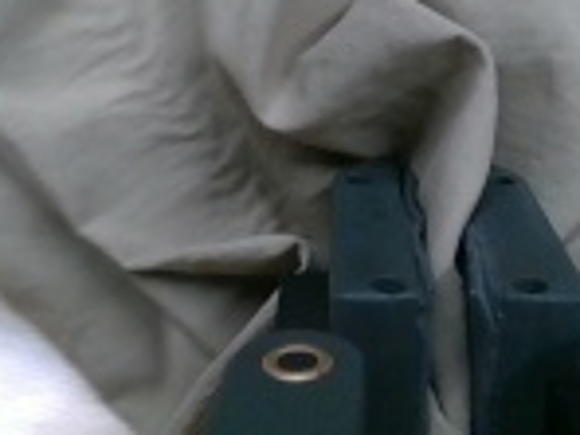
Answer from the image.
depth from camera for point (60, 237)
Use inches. 4.2 inches
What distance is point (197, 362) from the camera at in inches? 3.9 inches
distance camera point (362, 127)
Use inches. 4.0 inches
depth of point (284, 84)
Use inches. 4.0 inches
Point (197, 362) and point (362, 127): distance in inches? 1.3 inches
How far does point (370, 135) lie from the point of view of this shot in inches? 4.1 inches
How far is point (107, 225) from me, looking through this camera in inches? 4.1 inches
